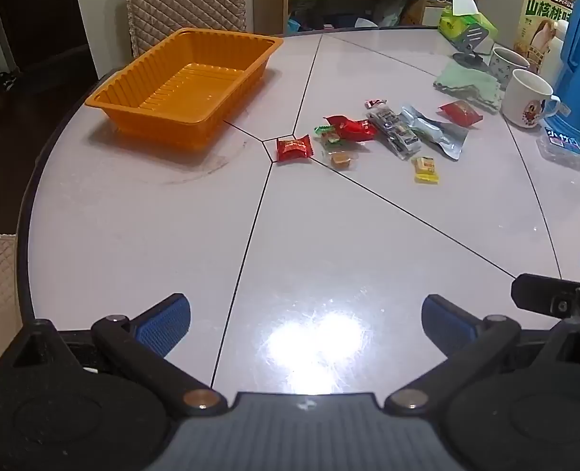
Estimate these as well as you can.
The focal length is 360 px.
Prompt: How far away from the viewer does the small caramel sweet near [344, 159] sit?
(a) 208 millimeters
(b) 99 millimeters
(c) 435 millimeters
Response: c

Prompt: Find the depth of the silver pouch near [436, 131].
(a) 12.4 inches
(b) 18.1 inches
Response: b

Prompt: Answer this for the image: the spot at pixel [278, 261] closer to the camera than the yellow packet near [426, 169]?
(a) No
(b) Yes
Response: b

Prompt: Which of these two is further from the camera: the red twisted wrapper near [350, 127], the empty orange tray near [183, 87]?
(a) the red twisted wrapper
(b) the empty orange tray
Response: b

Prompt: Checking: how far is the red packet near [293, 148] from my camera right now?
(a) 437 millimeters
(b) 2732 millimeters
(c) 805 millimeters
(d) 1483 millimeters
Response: a

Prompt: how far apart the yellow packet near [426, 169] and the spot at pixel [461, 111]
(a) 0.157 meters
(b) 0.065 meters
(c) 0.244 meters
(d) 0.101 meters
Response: a

